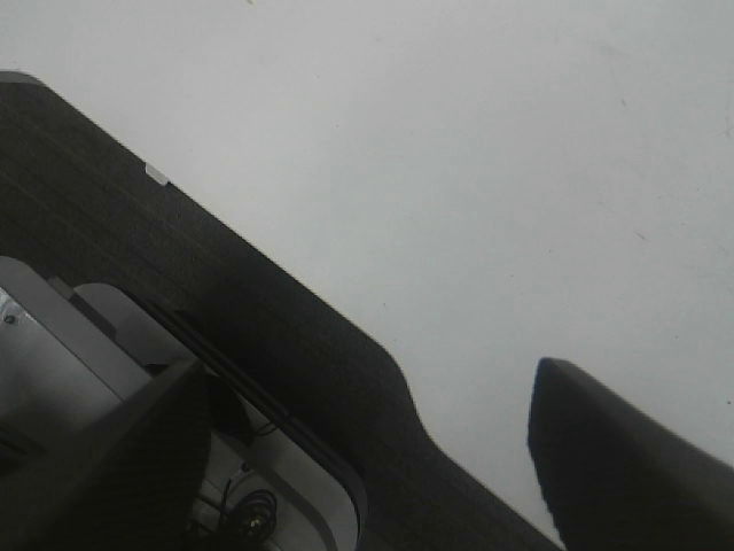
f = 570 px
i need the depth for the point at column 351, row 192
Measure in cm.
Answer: 35 centimetres
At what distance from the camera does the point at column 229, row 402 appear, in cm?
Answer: 75 centimetres
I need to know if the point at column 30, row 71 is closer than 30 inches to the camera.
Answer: Yes
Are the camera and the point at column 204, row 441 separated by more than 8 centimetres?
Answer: Yes
